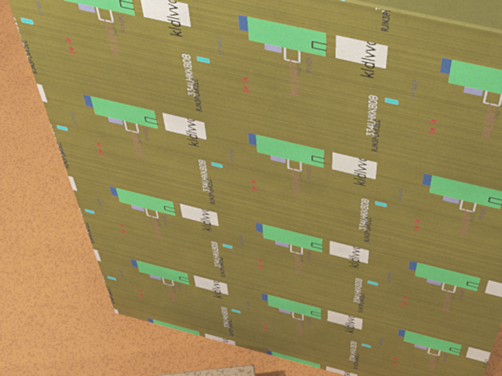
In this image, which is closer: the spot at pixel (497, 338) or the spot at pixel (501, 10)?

the spot at pixel (501, 10)

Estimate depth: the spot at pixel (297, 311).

roughly 21.6 inches

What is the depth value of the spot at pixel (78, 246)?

roughly 25.5 inches

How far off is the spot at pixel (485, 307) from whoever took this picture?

roughly 19.1 inches

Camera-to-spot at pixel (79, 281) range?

roughly 25.0 inches

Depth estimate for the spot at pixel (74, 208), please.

roughly 26.0 inches

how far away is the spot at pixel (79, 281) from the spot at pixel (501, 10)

roughly 14.1 inches

